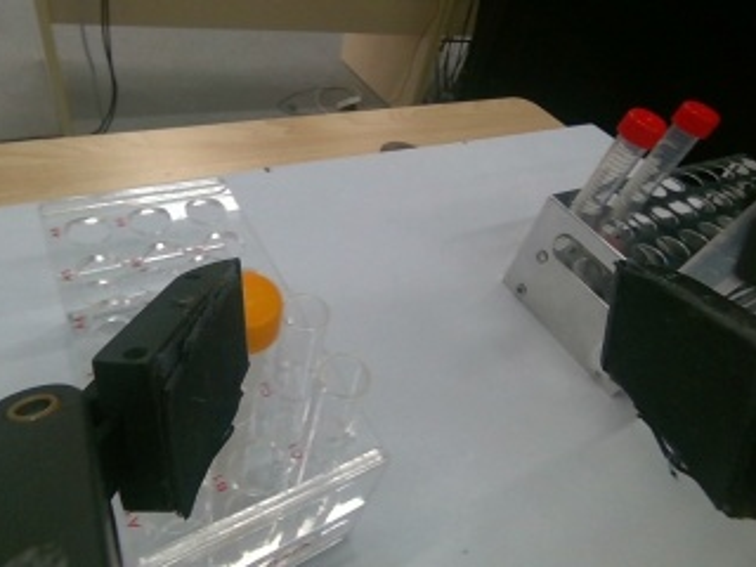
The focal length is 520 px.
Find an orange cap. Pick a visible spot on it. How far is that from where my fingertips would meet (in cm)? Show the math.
Where the fingertips would meet: pixel (418, 292), depth ≈ 11.2 cm
Orange cap: pixel (263, 298), depth ≈ 13.4 cm
Ahead = object depth - fingertip depth = 13.4 - 11.2 = 2.2 cm
Right of the fingertips ≈ -3.8 cm
Down from the fingertips ≈ 0.2 cm
Straight-line distance = sqrt(ahead^2 + right^2 + down^2) = sqrt(2.2^2 + (-3.8)^2 + 0.2^2) = 4.4 cm
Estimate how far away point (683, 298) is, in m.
0.080
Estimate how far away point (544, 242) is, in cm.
31.3
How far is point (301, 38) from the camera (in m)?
2.391
